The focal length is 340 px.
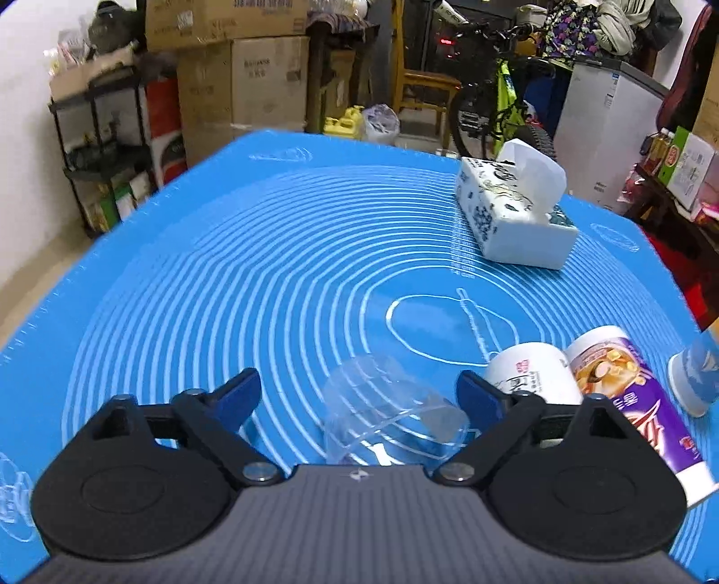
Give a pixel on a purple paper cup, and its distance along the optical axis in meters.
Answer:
[629,395], 0.123 meters

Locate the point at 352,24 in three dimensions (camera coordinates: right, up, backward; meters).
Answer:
(-0.032, 1.103, -1.043)

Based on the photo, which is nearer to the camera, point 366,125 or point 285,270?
point 285,270

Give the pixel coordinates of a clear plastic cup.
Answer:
(391, 415)

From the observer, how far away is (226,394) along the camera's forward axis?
110 millimetres

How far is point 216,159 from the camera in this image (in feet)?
1.35

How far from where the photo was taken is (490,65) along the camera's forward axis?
43.52 inches

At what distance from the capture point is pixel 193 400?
0.09 metres

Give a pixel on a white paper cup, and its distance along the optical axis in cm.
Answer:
[532, 377], 14.0 cm

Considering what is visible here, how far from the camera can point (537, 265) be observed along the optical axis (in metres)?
0.29

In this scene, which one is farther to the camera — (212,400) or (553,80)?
(553,80)

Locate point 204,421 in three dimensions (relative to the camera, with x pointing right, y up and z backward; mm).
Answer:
(-41, -33, -77)

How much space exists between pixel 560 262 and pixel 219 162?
1.405 ft

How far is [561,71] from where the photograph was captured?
133.8cm

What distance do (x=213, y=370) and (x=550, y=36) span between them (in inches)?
84.69

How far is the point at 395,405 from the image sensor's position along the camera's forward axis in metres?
0.17

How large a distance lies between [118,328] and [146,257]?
82 mm

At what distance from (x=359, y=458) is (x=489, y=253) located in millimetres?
211

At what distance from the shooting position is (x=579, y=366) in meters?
0.16

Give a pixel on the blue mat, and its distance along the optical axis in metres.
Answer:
[269, 279], 0.246 metres

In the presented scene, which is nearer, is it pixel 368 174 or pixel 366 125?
pixel 368 174

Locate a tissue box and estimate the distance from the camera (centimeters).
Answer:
(512,215), 25.9 centimeters
